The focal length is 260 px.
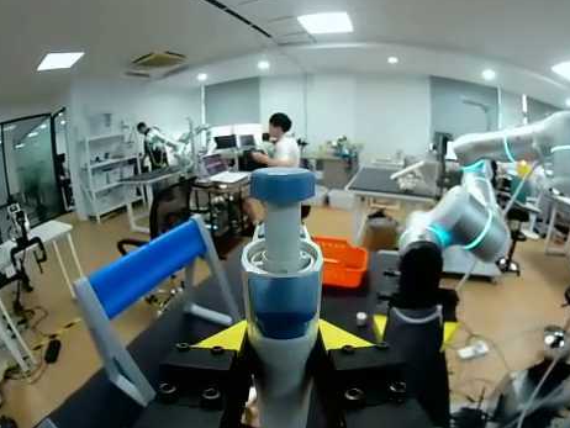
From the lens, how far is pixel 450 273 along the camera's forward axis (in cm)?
206.5

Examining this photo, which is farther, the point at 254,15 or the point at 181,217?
the point at 254,15

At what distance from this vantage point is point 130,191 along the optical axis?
175.25 inches

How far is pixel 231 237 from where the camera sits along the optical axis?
9.777 feet

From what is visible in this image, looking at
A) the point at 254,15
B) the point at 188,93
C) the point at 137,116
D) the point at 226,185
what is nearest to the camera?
the point at 226,185

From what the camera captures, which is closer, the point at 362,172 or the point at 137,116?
the point at 362,172

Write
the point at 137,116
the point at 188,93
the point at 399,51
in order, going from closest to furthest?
the point at 399,51
the point at 137,116
the point at 188,93

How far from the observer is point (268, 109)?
571.8 centimetres

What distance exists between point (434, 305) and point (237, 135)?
20.188 ft

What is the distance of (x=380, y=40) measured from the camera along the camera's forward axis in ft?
10.053

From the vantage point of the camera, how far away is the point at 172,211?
1.553 meters

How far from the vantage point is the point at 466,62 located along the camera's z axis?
2.941 meters

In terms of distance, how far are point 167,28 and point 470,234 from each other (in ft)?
11.635

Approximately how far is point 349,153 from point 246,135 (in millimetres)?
2815

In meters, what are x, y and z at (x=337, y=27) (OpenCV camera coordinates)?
(0.676, -2.378, 2.676)

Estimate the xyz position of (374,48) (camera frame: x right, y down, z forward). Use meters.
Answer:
(1.394, -2.578, 3.316)

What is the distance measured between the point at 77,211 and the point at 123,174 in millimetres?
1205

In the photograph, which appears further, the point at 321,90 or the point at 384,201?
the point at 321,90

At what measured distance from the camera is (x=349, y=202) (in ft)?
12.863

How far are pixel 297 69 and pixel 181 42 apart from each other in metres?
2.716

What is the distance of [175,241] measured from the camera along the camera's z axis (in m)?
0.449

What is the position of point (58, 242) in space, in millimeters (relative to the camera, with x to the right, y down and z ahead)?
(-3477, 398, 2897)

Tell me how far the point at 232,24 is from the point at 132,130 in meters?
3.154
